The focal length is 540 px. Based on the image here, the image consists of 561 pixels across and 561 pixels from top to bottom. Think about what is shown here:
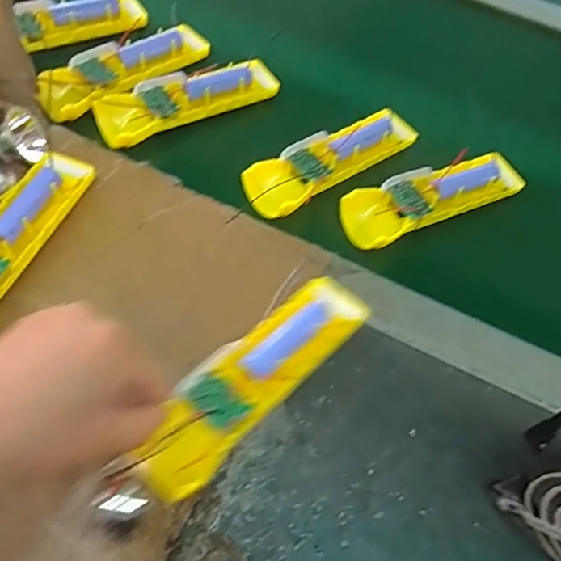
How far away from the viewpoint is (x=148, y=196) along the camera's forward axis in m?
0.416

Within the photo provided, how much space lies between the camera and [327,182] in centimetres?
42.8

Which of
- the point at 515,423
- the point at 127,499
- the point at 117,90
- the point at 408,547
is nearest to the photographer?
the point at 127,499

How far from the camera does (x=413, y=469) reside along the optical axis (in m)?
0.339

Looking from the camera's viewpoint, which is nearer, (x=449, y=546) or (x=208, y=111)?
(x=449, y=546)

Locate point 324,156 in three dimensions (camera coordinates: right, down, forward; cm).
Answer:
(3.5, -9.8, 42.6)

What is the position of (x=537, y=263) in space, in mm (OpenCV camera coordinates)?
(224, -15, 469)

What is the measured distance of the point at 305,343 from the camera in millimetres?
326

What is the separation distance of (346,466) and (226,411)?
3.70 inches

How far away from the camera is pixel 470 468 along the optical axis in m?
0.341

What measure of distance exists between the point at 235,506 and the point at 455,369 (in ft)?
0.566

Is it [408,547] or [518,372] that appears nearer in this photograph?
[408,547]

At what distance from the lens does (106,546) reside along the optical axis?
0.990 feet

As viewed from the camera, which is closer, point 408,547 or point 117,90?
point 408,547

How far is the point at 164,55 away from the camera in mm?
481

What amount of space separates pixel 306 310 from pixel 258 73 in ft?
0.811

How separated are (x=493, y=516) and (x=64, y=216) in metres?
0.349

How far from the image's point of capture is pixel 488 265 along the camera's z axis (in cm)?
48.8

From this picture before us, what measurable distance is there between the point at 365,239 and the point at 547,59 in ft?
1.013

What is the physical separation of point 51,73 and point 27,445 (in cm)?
33.9

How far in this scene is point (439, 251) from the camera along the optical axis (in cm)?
50.5

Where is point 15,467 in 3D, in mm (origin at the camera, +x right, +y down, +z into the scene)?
(-154, 109, 313)

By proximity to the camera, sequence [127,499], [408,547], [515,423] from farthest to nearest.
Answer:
[515,423]
[408,547]
[127,499]
